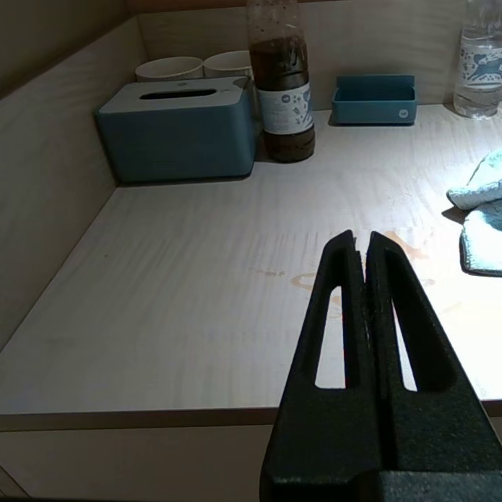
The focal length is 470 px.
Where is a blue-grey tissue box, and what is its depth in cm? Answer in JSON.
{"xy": [178, 131], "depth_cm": 51.8}
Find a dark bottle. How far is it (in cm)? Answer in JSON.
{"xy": [285, 87], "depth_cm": 52.5}
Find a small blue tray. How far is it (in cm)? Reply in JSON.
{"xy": [373, 100], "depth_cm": 67.5}
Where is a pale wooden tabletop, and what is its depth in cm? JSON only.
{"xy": [202, 303], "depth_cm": 39.9}
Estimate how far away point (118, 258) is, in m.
0.455
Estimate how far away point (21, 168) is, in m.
0.397
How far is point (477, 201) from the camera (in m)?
0.447
